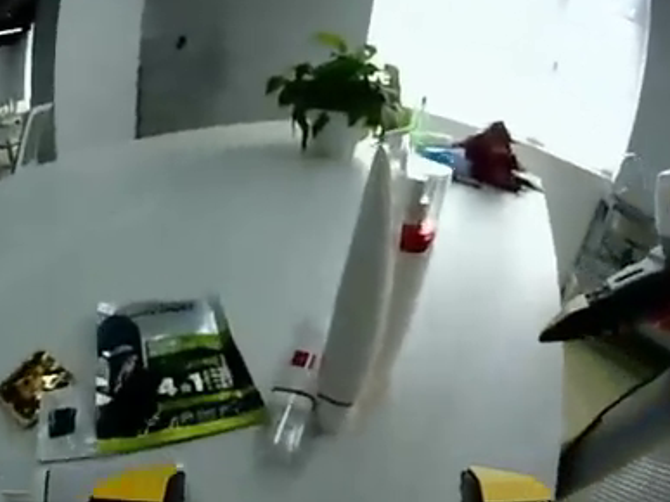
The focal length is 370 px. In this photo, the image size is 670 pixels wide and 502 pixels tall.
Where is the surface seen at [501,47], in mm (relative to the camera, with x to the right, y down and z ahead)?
(1047, -1337, 1906)

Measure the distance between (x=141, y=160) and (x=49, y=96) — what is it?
2080 millimetres

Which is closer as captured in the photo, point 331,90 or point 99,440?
point 99,440

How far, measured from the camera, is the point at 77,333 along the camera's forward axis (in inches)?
10.25

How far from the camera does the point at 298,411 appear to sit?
20.7 centimetres

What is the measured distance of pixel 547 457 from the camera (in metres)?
0.215

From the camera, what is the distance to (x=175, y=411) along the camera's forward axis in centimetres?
21.3

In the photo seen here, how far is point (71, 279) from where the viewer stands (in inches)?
12.93

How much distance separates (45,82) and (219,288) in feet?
9.073

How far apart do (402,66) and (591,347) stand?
2.131 metres

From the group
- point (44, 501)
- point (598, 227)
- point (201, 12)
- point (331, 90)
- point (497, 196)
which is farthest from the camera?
point (201, 12)

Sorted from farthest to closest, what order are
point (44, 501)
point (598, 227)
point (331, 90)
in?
point (598, 227) > point (331, 90) > point (44, 501)

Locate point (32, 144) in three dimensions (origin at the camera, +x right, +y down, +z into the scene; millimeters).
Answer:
(-1434, -590, 1265)

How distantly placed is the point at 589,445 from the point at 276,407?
24.8 centimetres

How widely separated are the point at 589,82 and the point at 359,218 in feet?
8.047

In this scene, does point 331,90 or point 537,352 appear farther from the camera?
point 331,90

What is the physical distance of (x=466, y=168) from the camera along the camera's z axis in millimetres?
1017

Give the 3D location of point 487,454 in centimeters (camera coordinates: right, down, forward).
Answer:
(11.3, 14.2, 21.8)

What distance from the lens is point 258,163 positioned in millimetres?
826

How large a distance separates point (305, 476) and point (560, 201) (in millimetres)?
2314

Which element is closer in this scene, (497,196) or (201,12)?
(497,196)

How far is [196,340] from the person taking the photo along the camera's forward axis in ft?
0.915

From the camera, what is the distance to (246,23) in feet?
8.278
